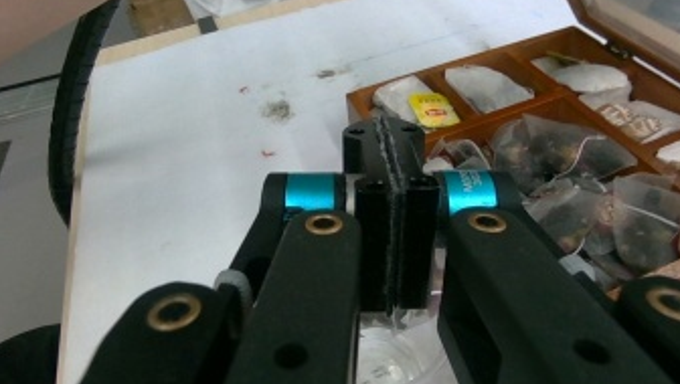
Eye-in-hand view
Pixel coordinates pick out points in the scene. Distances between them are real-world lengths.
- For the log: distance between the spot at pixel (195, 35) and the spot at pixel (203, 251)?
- 13.7 in
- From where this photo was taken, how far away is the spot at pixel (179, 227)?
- 12.1 in
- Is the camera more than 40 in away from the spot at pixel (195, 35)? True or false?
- false
